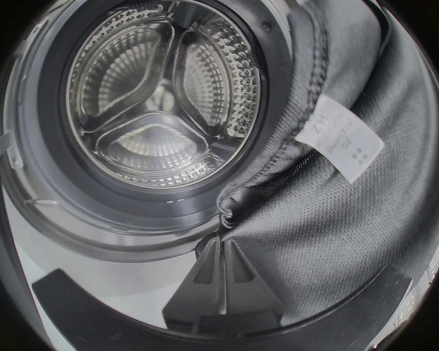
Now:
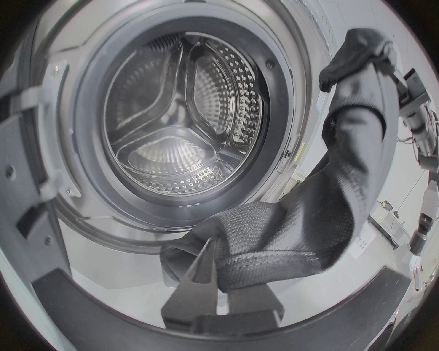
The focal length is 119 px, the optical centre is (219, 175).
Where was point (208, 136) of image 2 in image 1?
[199, 128]
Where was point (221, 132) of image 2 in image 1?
[215, 124]
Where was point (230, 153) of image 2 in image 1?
[224, 145]
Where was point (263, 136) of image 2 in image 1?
[263, 115]
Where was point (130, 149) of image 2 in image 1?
[111, 138]
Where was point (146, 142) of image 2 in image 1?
[129, 130]
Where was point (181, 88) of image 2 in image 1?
[169, 75]
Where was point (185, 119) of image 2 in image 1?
[174, 107]
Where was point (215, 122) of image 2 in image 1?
[208, 112]
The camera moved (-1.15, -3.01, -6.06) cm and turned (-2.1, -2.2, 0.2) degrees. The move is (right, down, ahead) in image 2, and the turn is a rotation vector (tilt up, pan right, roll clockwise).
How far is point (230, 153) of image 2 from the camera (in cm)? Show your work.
Same point in image 1: (224, 145)
Lens distortion: small
With the camera's turn undone = (224, 145) rotated by (2.1, 2.2, -0.2) degrees = (229, 140)
Disparity in y = 140 − 153 = -13 px
Pixels from centre = 140 − 175 = -35 px
Depth = (focal length × move down − pixels from centre × move ahead) / disparity = (119 × (-3.01) − (-35) × (-6.06)) / (-13) = (-358.19 − 212.1) / (-13) = -570.29 / (-13) = 43.9 cm
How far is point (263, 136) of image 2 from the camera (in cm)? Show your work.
Same point in image 1: (263, 115)
Lens distortion: too large to triangulate
Depth ≈ 26.4 cm
